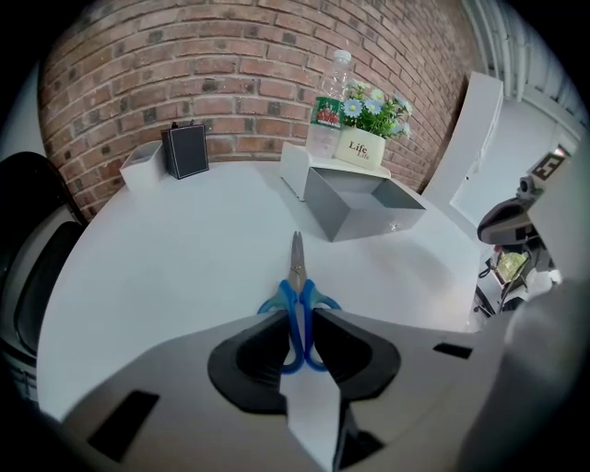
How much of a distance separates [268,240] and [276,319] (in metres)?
0.104

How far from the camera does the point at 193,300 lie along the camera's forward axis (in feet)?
0.337

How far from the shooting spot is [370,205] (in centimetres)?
29.1

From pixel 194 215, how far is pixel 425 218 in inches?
23.72

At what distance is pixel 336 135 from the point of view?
0.783ft

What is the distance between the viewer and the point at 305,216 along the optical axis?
22.5 cm

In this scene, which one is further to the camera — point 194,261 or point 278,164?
point 278,164

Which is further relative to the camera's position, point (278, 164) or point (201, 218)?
point (278, 164)

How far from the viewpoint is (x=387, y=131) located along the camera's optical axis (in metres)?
0.217

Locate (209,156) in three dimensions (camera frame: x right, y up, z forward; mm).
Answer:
(-272, 254, 350)

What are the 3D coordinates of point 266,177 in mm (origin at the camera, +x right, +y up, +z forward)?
(-76, 150, 321)

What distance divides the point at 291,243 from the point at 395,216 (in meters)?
0.170

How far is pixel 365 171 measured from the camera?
0.265 m

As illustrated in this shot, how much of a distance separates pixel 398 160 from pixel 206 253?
1016 millimetres

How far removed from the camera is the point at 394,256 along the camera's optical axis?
192 mm

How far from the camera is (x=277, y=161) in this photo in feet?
1.442

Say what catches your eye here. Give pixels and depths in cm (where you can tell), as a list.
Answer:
- grey box (355, 217): 15.9 cm
- white table (167, 277)
